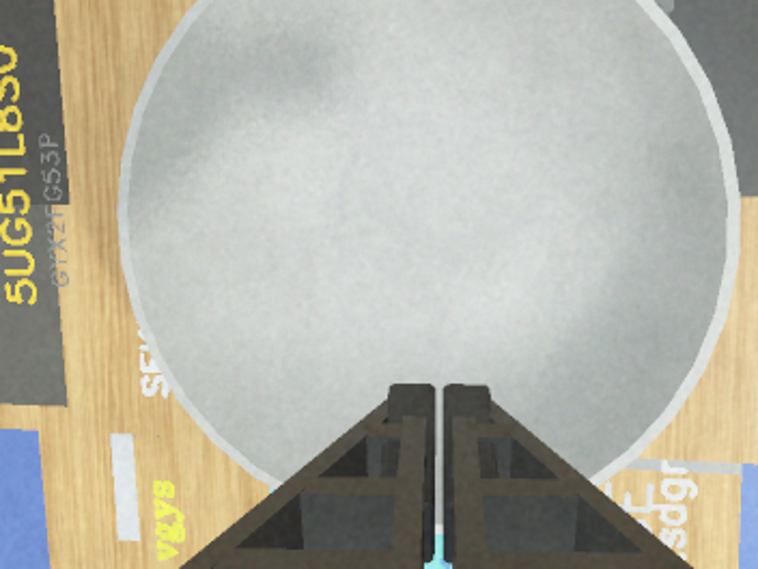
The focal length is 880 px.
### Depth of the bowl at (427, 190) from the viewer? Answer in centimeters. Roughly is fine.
28

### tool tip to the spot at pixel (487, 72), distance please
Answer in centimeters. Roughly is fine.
15

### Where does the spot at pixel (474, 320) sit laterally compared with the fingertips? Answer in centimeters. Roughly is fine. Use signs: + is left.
-1

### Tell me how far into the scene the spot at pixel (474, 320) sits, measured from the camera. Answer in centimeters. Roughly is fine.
28

